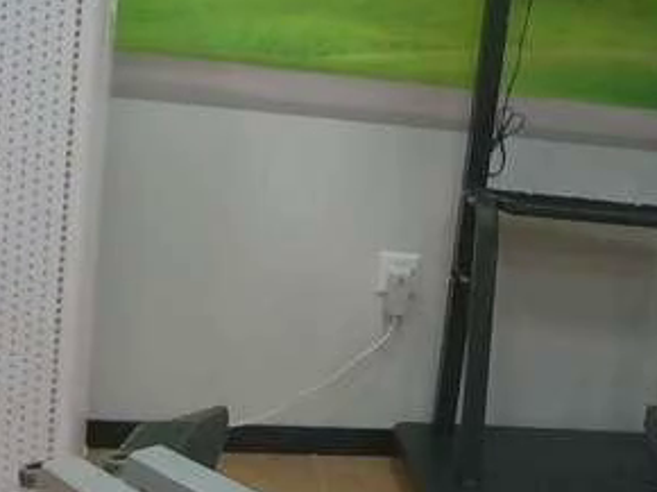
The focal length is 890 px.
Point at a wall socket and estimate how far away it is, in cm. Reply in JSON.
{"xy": [397, 284], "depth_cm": 179.9}
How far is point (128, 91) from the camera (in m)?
1.645
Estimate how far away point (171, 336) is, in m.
1.749
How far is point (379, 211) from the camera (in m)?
1.789
